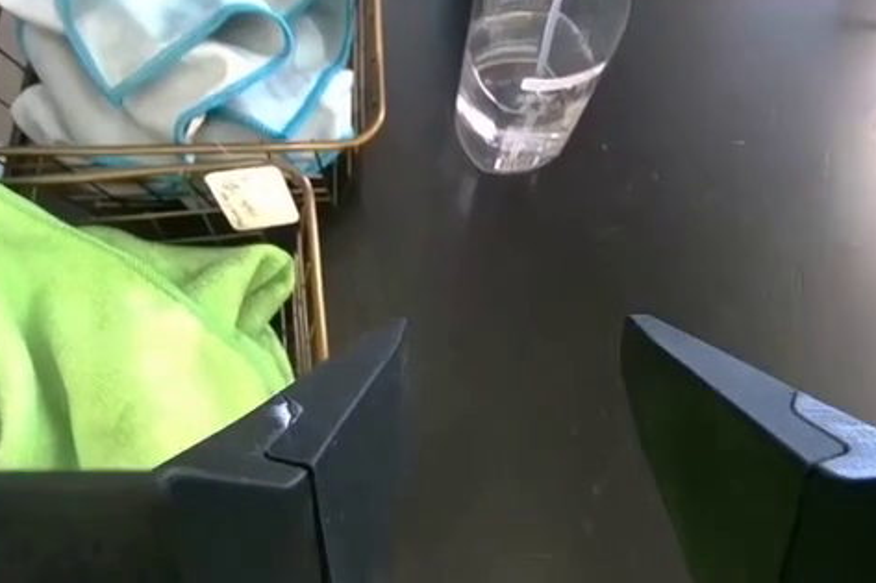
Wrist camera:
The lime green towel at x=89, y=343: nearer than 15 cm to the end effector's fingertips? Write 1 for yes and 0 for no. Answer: 0
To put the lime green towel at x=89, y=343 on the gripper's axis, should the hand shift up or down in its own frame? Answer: down
